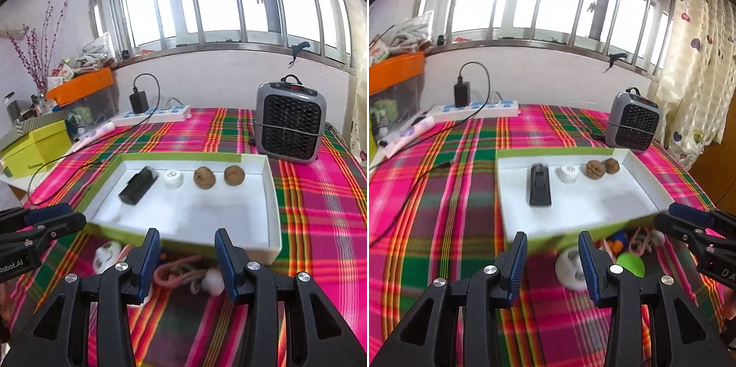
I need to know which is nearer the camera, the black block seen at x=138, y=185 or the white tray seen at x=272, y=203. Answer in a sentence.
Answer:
The white tray sits closer.
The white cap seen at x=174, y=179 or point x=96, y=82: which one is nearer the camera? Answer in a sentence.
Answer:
Pretty sure it's the white cap seen at x=174, y=179.
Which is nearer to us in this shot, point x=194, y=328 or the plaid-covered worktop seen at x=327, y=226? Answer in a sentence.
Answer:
Point x=194, y=328 is closer to the camera.
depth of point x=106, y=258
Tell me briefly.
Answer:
15.8 cm.
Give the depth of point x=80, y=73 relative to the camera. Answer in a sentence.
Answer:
That's 42.1 cm.
